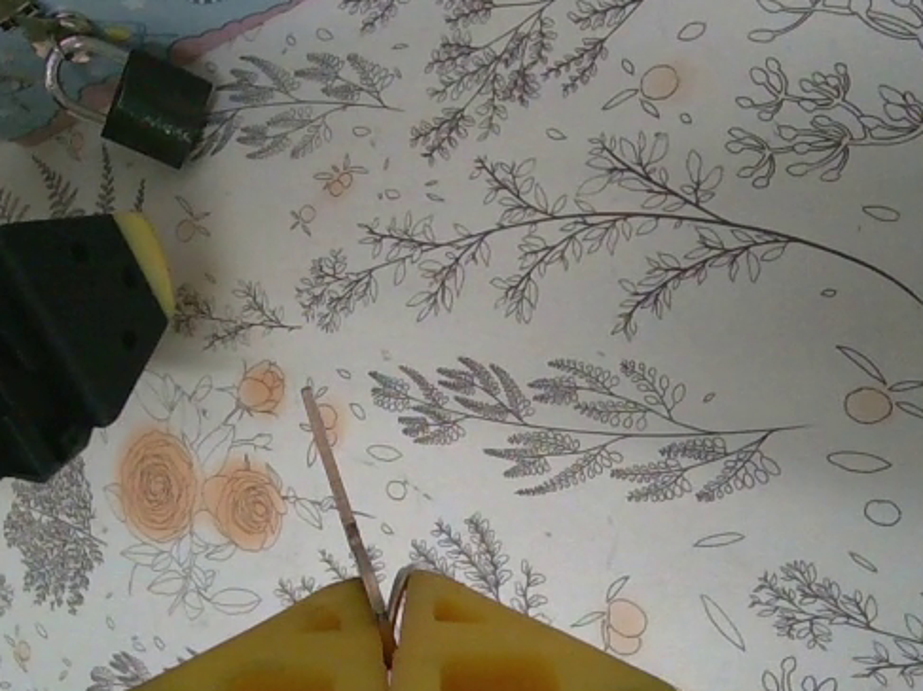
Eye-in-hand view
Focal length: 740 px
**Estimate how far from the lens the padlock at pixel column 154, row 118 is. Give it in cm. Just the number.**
24.4

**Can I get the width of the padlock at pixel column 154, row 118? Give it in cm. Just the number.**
3.1

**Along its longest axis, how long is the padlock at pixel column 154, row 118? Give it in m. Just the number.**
0.053

